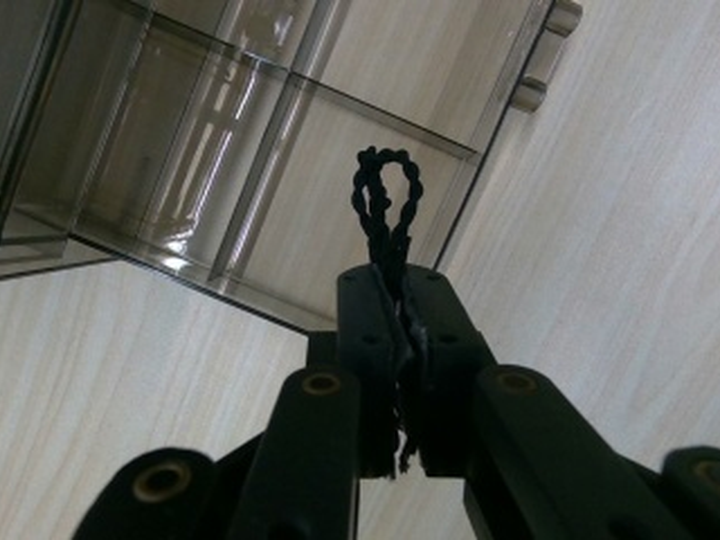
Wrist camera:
Input: what's the real distance the point at (x=178, y=421) to the point at (x=32, y=217)
In mm, please. Roughly is fine.
Output: 98
Input: Who's farther from the camera here, the point at (x=691, y=412) or the point at (x=32, y=217)?
Output: point at (x=691, y=412)
Input: Please compute the straight-line distance between the point at (x=347, y=363) and the point at (x=136, y=111). In mm, please. Roughly is fine.
Output: 145
Input: Under 200 millimeters from the camera, the point at (x=347, y=363)? Return a boolean.
Output: True
Input: i need the depth for the point at (x=136, y=111)
In mm, please. Roughly is fine.
Output: 174
